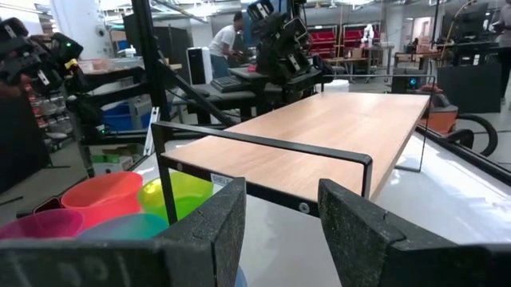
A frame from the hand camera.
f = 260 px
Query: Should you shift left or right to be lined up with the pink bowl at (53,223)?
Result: Left, judging by the image.
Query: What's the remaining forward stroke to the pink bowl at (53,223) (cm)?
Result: 21.0 cm more.
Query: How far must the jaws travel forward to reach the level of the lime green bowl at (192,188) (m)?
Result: 0.285 m or so.
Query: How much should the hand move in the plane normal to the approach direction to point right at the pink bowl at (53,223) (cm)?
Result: Move 30.6 cm left and 18.2 cm down.
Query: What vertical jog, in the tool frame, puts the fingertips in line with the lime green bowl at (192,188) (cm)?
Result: It's 16.6 cm down in the gripper's frame.
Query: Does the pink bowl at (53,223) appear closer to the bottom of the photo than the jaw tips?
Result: Yes.
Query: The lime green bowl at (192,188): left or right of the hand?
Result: For the lime green bowl at (192,188), it's left.
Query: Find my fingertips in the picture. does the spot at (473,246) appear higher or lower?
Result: The spot at (473,246) is lower in the picture.
